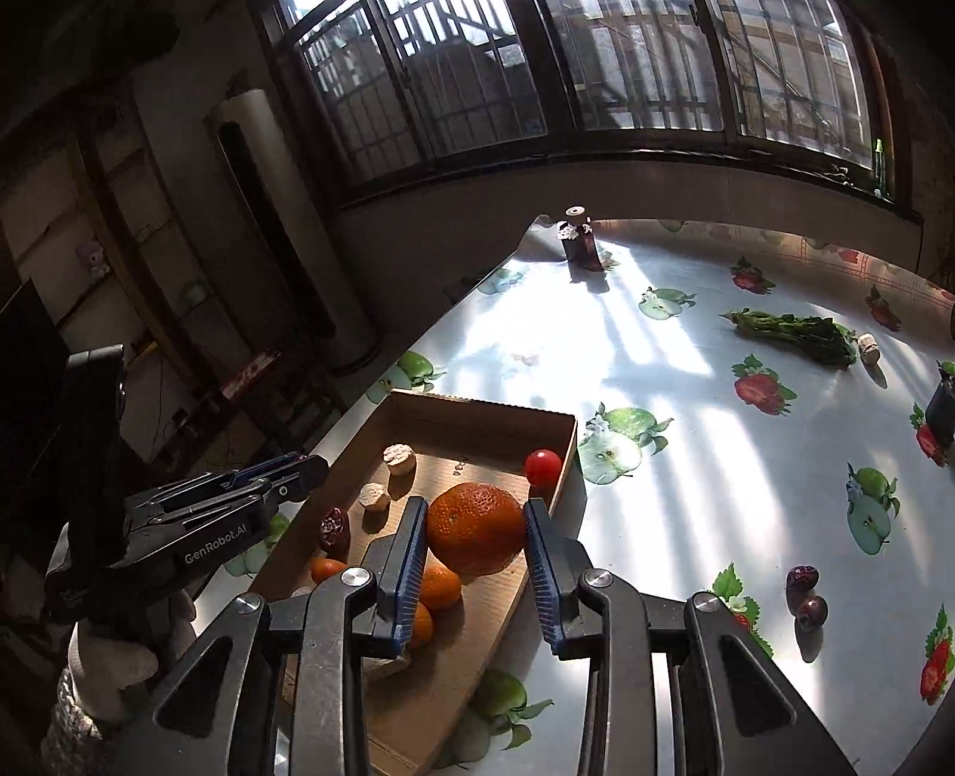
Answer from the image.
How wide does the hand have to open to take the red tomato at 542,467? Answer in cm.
Looks like 2.9 cm.
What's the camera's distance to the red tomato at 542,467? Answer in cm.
About 28.1 cm from the camera.
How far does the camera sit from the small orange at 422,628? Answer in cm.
I'd estimate 20.9 cm.
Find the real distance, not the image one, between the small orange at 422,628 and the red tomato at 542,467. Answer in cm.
It's about 15.0 cm.
